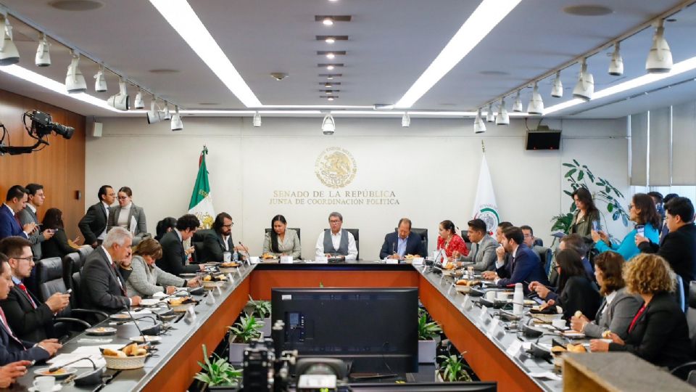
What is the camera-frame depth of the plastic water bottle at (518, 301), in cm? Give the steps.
Opposite edges: (518, 283), (518, 316)
Actual size across the view: about 21.4 cm
Apparent size = 316 - 283 = 33 px
Focal length: about 730 px
Depth = focal length * actual size / apparent size = 730 * 21.4 / 33 = 473.4 cm
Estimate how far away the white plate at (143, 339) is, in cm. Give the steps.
Opposite edges: (129, 338), (161, 339)
Actual size across the view: about 16.3 cm
Apparent size = sqrt((161 - 129)^2 + (339 - 338)^2) = 32 px
Depth = focal length * actual size / apparent size = 730 * 16.3 / 32 = 371.8 cm
